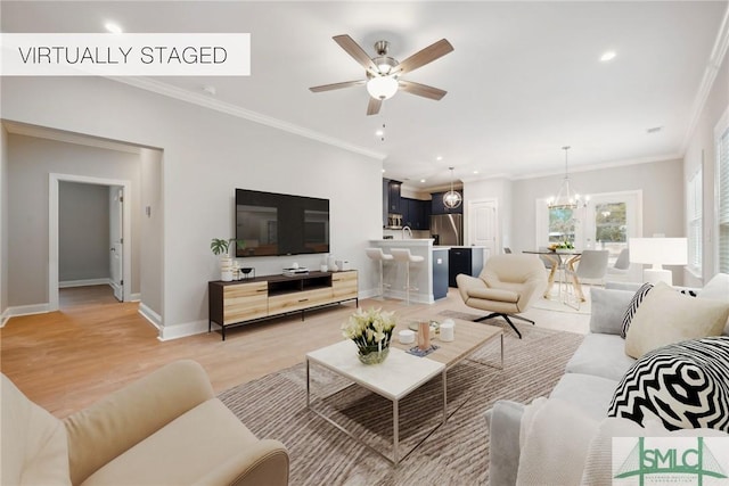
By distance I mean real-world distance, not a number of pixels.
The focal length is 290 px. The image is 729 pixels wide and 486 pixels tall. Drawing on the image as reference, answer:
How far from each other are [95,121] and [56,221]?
2743 mm

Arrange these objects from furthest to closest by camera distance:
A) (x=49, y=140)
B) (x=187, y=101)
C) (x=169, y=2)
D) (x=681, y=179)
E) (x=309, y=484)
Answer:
(x=681, y=179)
(x=49, y=140)
(x=187, y=101)
(x=169, y=2)
(x=309, y=484)

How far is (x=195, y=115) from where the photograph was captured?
11.2 feet

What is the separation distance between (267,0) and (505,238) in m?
6.96

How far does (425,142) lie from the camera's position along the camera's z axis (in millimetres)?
4953

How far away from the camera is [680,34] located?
2322mm

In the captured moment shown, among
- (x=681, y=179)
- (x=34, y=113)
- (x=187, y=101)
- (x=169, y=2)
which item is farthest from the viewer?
(x=681, y=179)

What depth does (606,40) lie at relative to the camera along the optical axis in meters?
2.38

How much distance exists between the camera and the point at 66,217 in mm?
6566

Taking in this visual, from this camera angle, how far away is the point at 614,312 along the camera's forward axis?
6.75 ft

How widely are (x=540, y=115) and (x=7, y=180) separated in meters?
7.28

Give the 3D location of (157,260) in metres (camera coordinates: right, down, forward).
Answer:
(-2.57, 0.21, 3.66)

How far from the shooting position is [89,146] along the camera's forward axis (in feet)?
15.6

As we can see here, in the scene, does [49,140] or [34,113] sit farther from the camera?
[49,140]

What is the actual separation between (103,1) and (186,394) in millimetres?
2644

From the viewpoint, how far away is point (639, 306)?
67.3 inches

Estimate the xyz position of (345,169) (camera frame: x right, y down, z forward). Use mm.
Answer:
(-325, -1282, 5098)

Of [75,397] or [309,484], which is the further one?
[75,397]

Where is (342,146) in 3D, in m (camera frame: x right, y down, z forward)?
(-0.38, -1.65, 5.01)

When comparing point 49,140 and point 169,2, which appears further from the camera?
point 49,140

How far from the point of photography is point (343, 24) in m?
2.22

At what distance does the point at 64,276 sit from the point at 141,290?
4.12 metres

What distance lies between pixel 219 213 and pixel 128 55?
1689mm
